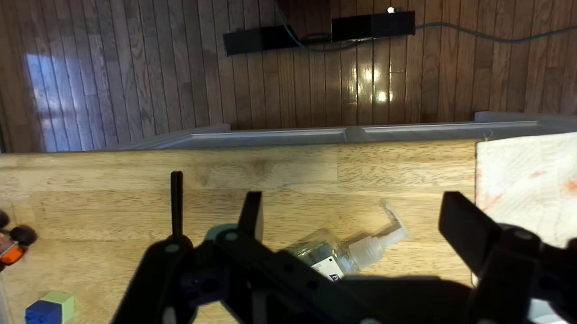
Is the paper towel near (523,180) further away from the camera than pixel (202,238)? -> no
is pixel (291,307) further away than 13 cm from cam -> no
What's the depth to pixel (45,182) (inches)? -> 16.3 in
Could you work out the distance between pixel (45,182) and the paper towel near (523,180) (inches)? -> 21.6 in
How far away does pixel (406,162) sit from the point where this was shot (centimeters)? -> 34.8 cm
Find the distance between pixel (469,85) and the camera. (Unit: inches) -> 46.1 in
